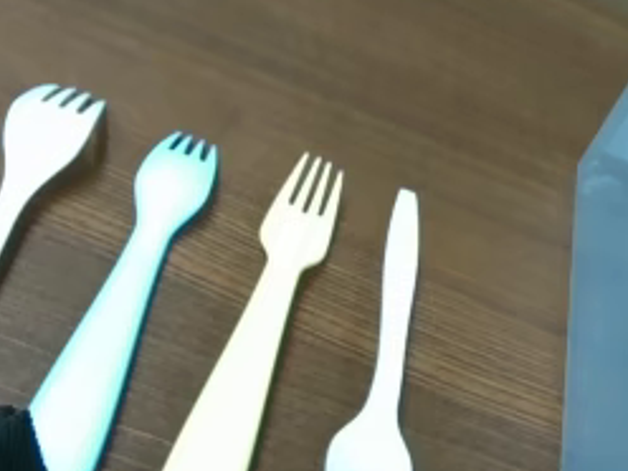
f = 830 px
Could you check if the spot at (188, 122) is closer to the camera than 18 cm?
No
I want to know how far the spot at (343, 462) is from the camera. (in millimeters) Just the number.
257
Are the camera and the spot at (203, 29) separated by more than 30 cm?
Yes
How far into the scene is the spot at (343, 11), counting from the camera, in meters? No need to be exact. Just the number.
0.45
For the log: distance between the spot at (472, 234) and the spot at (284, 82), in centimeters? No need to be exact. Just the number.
11
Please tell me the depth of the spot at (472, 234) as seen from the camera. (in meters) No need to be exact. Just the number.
0.35
